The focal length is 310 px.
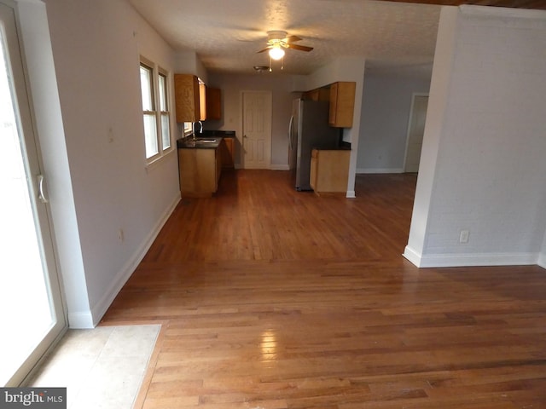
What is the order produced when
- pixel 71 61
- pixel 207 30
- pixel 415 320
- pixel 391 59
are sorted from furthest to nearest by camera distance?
pixel 391 59, pixel 207 30, pixel 415 320, pixel 71 61

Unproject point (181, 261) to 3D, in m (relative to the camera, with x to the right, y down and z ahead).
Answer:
(-0.89, 0.55, 3.04)

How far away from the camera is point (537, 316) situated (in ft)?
7.65

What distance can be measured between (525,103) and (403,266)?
1794 millimetres

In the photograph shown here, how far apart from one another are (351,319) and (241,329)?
786mm

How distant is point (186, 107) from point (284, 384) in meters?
4.44

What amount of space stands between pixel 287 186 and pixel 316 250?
3.24m

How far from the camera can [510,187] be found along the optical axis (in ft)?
9.73

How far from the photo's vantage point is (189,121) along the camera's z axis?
5.20 metres

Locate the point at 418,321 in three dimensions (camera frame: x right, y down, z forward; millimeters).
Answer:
(1038, 837, 2234)

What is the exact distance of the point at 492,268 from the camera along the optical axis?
3078 millimetres

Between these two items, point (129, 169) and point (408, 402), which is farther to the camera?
point (129, 169)

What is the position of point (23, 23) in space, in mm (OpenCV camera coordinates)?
(-1285, -934, 1613)

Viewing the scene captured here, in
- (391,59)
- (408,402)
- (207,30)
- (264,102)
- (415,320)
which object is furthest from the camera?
(264,102)

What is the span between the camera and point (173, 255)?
3.17 m

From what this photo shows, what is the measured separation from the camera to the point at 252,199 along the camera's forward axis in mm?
5367

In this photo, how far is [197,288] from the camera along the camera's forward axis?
2.58 metres

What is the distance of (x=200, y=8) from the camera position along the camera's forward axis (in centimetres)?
304

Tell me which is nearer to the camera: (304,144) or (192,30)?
(192,30)

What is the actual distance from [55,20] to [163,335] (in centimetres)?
194

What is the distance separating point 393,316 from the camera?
89.9 inches

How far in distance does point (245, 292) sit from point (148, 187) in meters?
1.73

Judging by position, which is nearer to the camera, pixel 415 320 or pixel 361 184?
pixel 415 320
